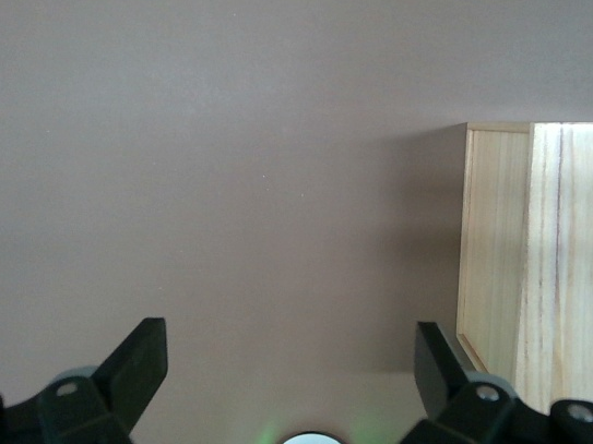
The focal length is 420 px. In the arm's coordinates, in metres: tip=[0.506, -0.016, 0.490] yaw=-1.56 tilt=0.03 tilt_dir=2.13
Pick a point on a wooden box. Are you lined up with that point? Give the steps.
Wooden box: pixel (560, 301)
Where the gripper would land: (320, 192)
Error right in the picture ~ 0.264 m
Error up in the picture ~ -0.099 m
Picture right, in the arm's axes = (cos(yaw), sin(yaw)) = (cos(-1.56), sin(-1.56)) = (0.011, -1.000)
Picture up, in the arm's axes = (-sin(yaw), cos(yaw)) = (1.000, 0.011)
Move = error right * picture right + error up * picture up = 0.264 * (0.011, -1.000) + (-0.099) * (1.000, 0.011) = (-0.096, -0.265) m
Goal = tip + move = (0.506, -0.016) + (-0.096, -0.265) = (0.410, -0.281) m
Length of the move = sqrt((-0.096)**2 + (-0.265)**2) = 0.282 m
Lined up (within 0.02 m)? 0.282 >= 0.02, so no
